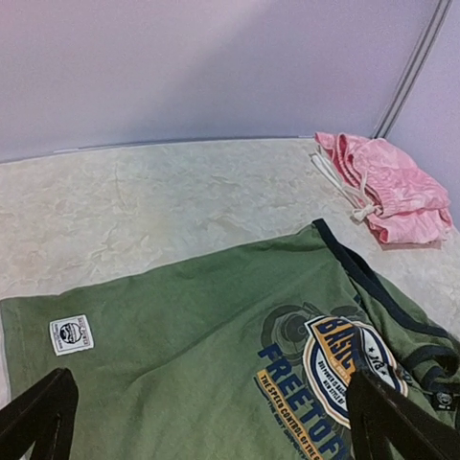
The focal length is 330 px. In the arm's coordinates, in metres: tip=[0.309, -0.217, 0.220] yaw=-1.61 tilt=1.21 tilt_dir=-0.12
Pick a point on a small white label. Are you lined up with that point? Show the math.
Small white label: pixel (71, 333)
Going straight down, the gripper lands at: (157, 447)
Error right in the image ≈ -0.098 m
Error up in the image ≈ 0.103 m
Image right, in the arm's axes = (cos(yaw), sin(yaw)) = (cos(-1.61), sin(-1.61)) = (-0.039, -0.999)
Image up, in the arm's axes = (-sin(yaw), cos(yaw)) = (0.999, -0.039)
Move = error right · image right + error up · image up = -0.098 · (-0.039, -0.999) + 0.103 · (0.999, -0.039) = (0.107, 0.094) m
Goal = tip + move = (0.309, -0.217) + (0.107, 0.094) = (0.416, -0.123) m
Distance to move = √(0.107² + 0.094²) = 0.142 m
Lined up (within 0.02 m)? 0.142 ≥ 0.02, so no
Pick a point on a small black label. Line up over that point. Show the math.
Small black label: pixel (444, 402)
Going straight down, the gripper lands at: (157, 447)
Error right in the image ≈ 0.353 m
Error up in the image ≈ 0.021 m
Image right, in the arm's axes = (cos(yaw), sin(yaw)) = (cos(-1.61), sin(-1.61)) = (-0.039, -0.999)
Image up, in the arm's axes = (-sin(yaw), cos(yaw)) = (0.999, -0.039)
Move = error right · image right + error up · image up = 0.353 · (-0.039, -0.999) + 0.021 · (0.999, -0.039) = (0.007, -0.353) m
Goal = tip + move = (0.309, -0.217) + (0.007, -0.353) = (0.316, -0.570) m
Distance to move = √(0.007² + (-0.353)²) = 0.353 m
Already lined up (within 0.02 m)? 0.353 ≥ 0.02, so no
